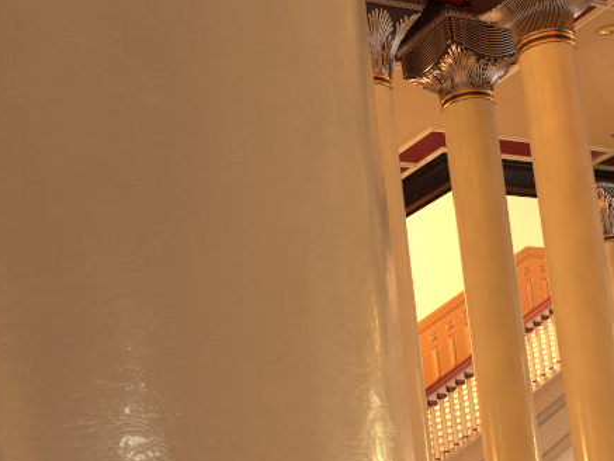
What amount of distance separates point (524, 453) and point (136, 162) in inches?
292

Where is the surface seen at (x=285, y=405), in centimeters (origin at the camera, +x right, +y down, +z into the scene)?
(-1, 7, 47)

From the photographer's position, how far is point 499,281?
793 centimetres

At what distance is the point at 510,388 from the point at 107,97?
293 inches

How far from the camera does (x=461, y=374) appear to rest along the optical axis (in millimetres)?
13204

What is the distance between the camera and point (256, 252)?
48 cm

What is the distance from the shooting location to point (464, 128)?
27.2 feet

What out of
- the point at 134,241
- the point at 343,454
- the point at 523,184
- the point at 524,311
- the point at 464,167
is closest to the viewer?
the point at 134,241

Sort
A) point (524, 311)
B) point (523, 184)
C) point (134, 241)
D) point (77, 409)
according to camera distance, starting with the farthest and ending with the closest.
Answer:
point (524, 311)
point (523, 184)
point (134, 241)
point (77, 409)

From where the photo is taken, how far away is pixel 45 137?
0.46m

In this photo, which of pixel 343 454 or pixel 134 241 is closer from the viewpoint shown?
pixel 134 241

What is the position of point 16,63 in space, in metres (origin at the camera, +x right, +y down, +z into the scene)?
(-0.11, -0.06, 0.47)

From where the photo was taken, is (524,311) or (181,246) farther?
(524,311)

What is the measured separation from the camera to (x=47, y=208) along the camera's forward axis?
0.45 metres

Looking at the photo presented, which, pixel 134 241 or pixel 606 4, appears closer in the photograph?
pixel 134 241

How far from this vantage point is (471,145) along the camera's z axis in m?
8.23

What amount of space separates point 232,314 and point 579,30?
9428 mm

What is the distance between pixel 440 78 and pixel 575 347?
2.29m

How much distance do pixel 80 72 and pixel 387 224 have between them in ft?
0.62

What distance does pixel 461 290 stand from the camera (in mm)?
18498

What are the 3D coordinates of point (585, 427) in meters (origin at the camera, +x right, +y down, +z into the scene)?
(1.61, 1.13, 6.95)

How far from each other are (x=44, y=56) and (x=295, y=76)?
11 centimetres

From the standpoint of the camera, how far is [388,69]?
807cm
